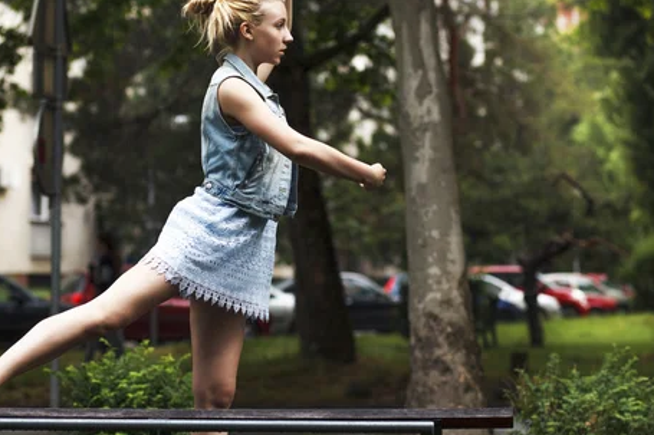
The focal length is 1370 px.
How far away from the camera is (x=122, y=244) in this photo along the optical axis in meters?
42.0

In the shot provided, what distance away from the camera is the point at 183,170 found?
32284mm

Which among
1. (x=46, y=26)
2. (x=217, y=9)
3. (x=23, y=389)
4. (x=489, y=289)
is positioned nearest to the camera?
(x=217, y=9)

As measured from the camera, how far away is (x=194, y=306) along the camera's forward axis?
13.4ft

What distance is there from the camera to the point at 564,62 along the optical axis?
35065mm

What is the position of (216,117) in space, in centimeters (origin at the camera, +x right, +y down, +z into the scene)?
(-32, -29, 400)

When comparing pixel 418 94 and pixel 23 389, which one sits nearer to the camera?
pixel 418 94

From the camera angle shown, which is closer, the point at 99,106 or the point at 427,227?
the point at 427,227

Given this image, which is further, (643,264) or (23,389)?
(643,264)

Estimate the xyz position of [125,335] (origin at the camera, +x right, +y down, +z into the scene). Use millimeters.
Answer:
(-3970, 2325, 27149)

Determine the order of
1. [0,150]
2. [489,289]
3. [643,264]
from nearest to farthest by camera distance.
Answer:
[643,264], [489,289], [0,150]

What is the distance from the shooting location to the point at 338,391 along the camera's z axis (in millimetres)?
14221

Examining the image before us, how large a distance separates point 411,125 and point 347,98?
18.0 meters

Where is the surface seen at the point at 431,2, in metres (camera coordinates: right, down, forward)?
(0.76, -1.56, 9.90)

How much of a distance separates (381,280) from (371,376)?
134 ft

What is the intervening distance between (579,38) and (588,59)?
3.21ft

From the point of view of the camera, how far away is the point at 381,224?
38811 mm

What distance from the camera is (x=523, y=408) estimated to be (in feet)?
19.7

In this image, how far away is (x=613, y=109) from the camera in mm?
34605

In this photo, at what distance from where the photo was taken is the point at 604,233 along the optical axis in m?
43.4

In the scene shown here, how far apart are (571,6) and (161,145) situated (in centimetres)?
1032

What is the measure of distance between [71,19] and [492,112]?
493 inches

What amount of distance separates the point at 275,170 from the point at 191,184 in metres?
27.1
